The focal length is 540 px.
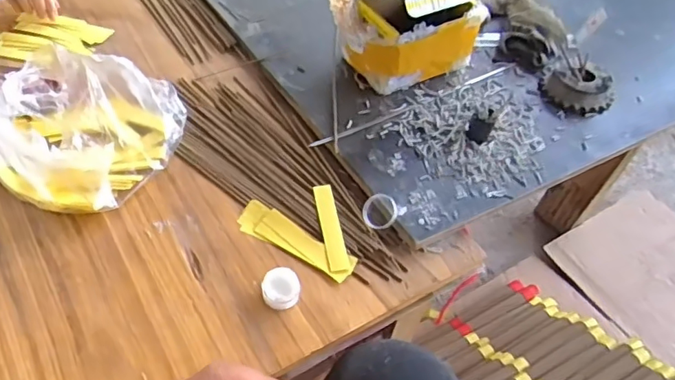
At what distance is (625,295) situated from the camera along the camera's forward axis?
1.142 metres

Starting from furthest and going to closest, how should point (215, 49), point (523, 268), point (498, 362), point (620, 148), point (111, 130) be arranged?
point (523, 268)
point (498, 362)
point (215, 49)
point (620, 148)
point (111, 130)

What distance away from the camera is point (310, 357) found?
20.28 inches

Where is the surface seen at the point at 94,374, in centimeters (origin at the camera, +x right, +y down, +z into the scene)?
(-22.2, 16.7, 46.3)

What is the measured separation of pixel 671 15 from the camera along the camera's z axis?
3.004ft

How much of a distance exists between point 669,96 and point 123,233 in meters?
0.715

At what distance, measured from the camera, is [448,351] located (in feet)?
3.084

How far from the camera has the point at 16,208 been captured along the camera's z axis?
563mm

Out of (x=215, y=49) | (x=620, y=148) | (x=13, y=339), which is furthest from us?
(x=215, y=49)

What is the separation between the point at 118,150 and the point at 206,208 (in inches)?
5.14

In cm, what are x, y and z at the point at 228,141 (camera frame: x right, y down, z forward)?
(-13.9, -6.1, 66.7)

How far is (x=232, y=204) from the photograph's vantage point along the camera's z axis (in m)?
0.604

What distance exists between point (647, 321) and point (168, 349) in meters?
0.919

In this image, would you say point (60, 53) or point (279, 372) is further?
point (60, 53)

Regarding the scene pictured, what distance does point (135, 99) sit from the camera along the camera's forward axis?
0.644 meters

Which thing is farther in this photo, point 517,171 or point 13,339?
point 517,171

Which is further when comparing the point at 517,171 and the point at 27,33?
the point at 27,33

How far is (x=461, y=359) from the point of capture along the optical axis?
923 mm

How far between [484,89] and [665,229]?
2.182ft

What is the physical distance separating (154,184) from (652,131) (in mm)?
611

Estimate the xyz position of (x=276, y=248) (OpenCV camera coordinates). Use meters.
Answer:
(-0.068, 0.062, 0.575)

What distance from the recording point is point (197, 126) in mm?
673

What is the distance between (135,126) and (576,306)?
837 mm
